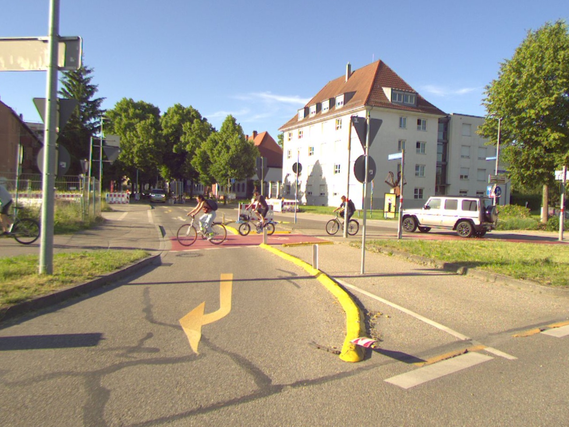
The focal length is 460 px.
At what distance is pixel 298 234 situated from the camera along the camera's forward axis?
18644 mm

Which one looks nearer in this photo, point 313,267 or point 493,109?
point 313,267

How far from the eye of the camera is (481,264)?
10.2 m

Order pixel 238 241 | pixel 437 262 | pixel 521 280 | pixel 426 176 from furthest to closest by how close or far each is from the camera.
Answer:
pixel 426 176, pixel 238 241, pixel 437 262, pixel 521 280

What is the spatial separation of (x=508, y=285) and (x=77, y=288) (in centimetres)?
756

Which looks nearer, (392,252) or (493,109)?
(392,252)

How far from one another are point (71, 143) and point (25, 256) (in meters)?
55.6

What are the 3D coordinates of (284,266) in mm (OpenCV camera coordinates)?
(1, 1155, 10502)

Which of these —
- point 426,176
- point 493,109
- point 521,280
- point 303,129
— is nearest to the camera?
point 521,280

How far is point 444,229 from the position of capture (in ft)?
88.0

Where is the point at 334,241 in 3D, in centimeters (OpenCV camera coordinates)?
(171, 92, 1598)

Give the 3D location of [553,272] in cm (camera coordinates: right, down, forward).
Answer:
(537, 112, 939)

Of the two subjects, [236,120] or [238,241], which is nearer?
[238,241]

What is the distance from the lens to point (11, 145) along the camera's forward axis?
51912 mm

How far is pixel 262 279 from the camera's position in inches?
349

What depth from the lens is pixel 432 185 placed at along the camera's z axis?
57.2 metres

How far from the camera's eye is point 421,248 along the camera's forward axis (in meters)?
12.9

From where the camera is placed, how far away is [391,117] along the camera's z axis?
178ft

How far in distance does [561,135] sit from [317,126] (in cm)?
3970

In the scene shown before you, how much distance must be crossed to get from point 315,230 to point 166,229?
6564 mm

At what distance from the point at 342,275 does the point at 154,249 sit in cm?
622

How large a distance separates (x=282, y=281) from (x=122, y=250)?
5.89 metres

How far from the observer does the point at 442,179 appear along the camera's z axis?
2303 inches
